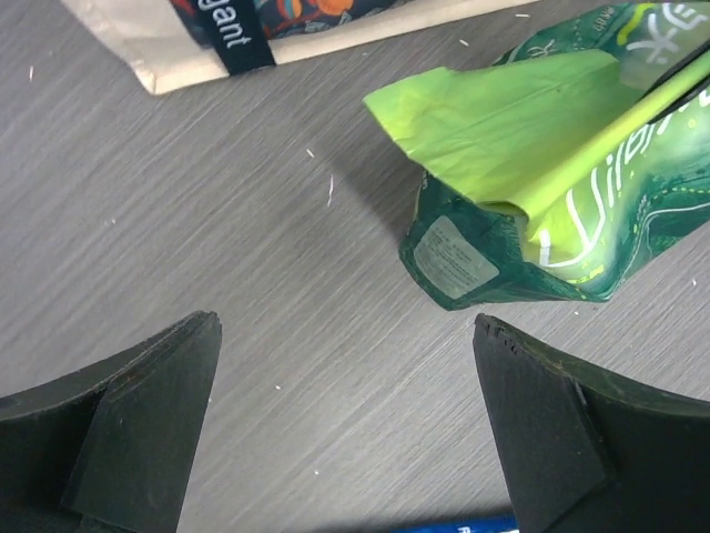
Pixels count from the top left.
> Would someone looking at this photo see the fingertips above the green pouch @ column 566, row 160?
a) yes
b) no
b
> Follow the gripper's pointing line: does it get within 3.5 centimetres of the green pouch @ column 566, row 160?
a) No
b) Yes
a
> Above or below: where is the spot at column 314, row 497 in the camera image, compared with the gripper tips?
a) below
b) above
a
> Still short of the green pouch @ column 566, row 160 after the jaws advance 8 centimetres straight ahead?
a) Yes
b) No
b
